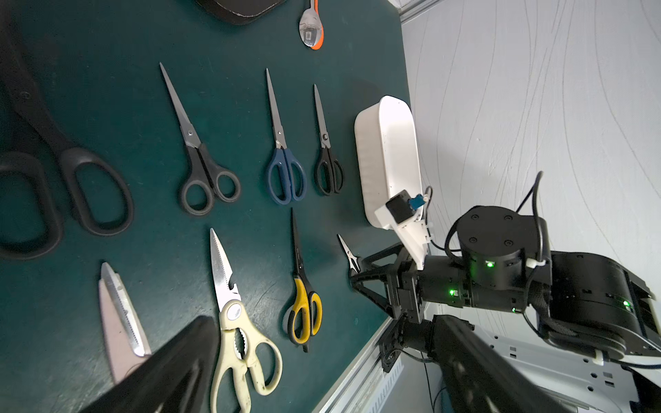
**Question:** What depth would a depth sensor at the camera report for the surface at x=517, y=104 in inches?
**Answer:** The distance between the lens and the surface at x=517, y=104 is 22.7 in.

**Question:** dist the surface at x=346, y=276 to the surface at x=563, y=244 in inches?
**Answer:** A straight line from the surface at x=346, y=276 to the surface at x=563, y=244 would be 22.3 in long.

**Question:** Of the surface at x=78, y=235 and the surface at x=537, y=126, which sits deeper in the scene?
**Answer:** Seen from the camera, of the surface at x=78, y=235 and the surface at x=537, y=126 the further one is the surface at x=537, y=126.

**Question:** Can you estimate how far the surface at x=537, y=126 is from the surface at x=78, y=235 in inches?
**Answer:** The surface at x=78, y=235 and the surface at x=537, y=126 are 32.2 in apart.

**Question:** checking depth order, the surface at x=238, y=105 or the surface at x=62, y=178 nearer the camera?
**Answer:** The nearer to the camera, of the surface at x=238, y=105 and the surface at x=62, y=178, is the surface at x=62, y=178.

